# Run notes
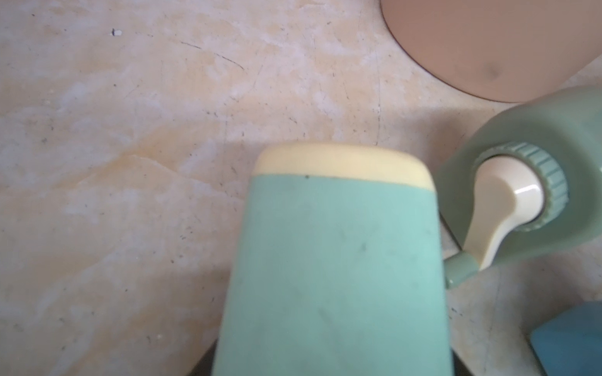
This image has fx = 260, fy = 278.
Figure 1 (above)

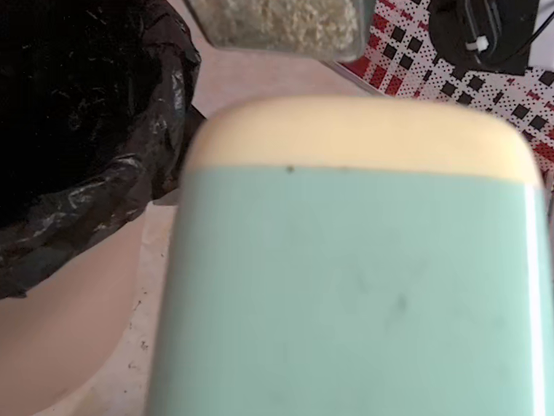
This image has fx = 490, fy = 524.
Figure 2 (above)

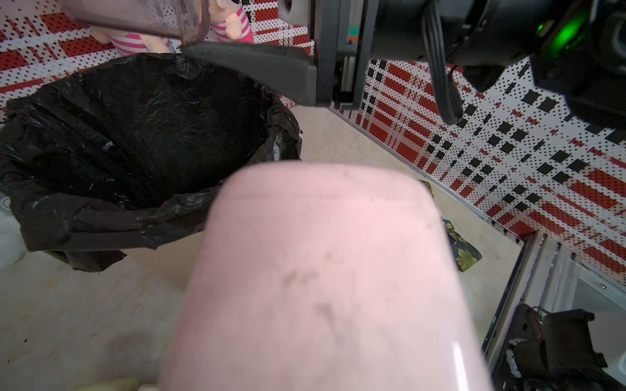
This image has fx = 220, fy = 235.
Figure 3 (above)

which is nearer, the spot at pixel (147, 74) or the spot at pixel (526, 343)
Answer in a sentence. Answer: Of the spot at pixel (147, 74) and the spot at pixel (526, 343), the camera is closer to the spot at pixel (147, 74).
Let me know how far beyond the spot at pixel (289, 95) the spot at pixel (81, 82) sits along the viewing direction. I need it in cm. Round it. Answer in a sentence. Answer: Relative to the spot at pixel (289, 95), the spot at pixel (81, 82) is further back by 10 centimetres.
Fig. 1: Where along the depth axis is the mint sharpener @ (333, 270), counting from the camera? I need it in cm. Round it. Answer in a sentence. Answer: From the lens, the mint sharpener @ (333, 270) is about 6 centimetres away.
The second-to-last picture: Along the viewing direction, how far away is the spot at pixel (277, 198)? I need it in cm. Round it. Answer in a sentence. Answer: The camera is separated from the spot at pixel (277, 198) by 7 centimetres.
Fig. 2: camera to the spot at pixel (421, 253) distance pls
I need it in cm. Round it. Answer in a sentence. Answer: The z-distance from the camera to the spot at pixel (421, 253) is 6 centimetres.
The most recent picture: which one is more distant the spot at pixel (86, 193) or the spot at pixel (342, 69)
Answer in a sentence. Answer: Of the two, the spot at pixel (86, 193) and the spot at pixel (342, 69), the farther is the spot at pixel (86, 193).
